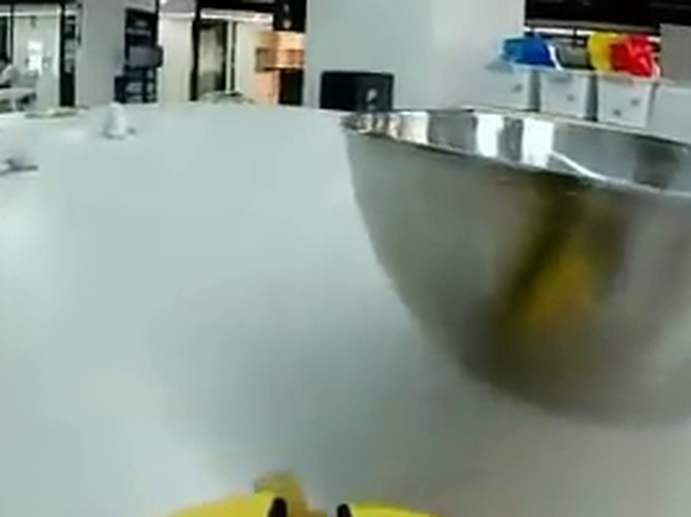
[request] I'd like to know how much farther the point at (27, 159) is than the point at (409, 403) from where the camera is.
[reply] About 0.395 m.
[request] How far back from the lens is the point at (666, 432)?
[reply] About 0.165 m.
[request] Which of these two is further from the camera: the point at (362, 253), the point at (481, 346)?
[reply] The point at (362, 253).
